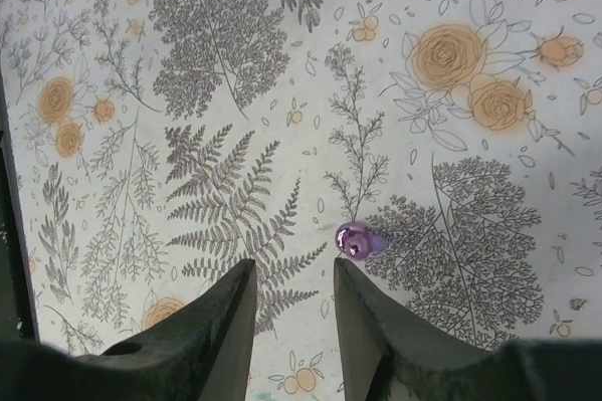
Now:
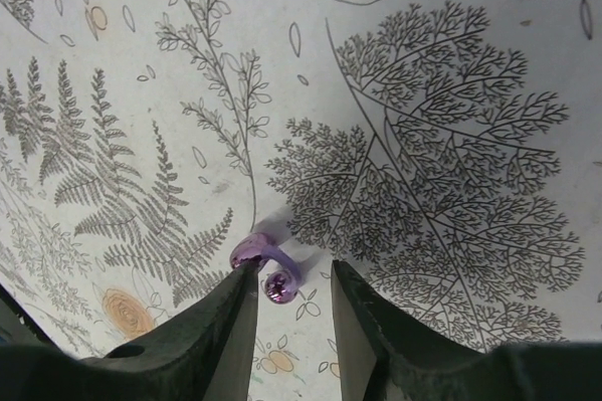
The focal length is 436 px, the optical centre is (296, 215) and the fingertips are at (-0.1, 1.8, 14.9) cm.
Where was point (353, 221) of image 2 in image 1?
[411, 262]
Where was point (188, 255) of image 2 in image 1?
[269, 274]
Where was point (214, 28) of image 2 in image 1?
[368, 140]
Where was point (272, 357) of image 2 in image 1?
[299, 375]
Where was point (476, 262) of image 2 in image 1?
[483, 299]
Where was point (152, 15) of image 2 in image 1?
[333, 124]
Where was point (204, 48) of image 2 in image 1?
[357, 147]
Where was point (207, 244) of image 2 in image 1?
[292, 267]
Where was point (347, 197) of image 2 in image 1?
[412, 246]
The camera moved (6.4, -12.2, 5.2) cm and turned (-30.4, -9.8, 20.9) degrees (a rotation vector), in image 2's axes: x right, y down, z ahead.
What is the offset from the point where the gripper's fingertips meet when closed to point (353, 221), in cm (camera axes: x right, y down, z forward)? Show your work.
Match in image 1: (411, 262)
Lens distortion: small
With the camera's turn undone = (411, 262) rotated by (30.4, 9.8, -20.9) degrees = (479, -54)
Disparity in y = -54 - 221 = -275 px
Pixels from centre = -54 - 215 = -269 px
Depth = (focal length * move down - pixels from centre * move ahead) / disparity = (436 * (-12.2) - (-269) * 5.2) / (-275) = (-5319.2 - (-1398.8)) / (-275) = -3920.4 / (-275) = 14.3 cm
Right of the camera = (x - centre x) * depth / focal length = (353 - 296) * 14.3 / 436 = 1.9 cm
Down from the camera = (y - centre y) * depth / focal length = (221 - 215) * 14.3 / 436 = 0.2 cm
Offset = (right, down, depth) - fingertips = (1.9, 0.2, 14.3) - (-0.1, 1.8, 14.9) = (2.0, -1.6, -0.6) cm
If I closed now, would that point be between the fingertips? maybe
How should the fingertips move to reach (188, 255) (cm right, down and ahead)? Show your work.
Match in image 1: (269, 274)
Lens distortion: small
With the camera's turn undone = (269, 274) rotated by (30.4, 9.8, -20.9) degrees = (324, 29)
Disparity in y = 29 - 255 = -226 px
Pixels from centre = 29 - 215 = -186 px
Depth = (focal length * move down - pixels from centre * move ahead) / disparity = (436 * (-12.2) - (-186) * 5.2) / (-226) = (-5319.2 - (-967.2)) / (-226) = -4352 / (-226) = 19.3 cm
Right of the camera = (x - centre x) * depth / focal length = (188 - 296) * 19.3 / 436 = -4.8 cm
Down from the camera = (y - centre y) * depth / focal length = (255 - 215) * 19.3 / 436 = 1.8 cm
Offset = (right, down, depth) - fingertips = (-4.8, 1.8, 19.3) - (-0.1, 1.8, 14.9) = (-4.7, 0.0, 4.4) cm
If I closed now, would that point be between the fingertips? no
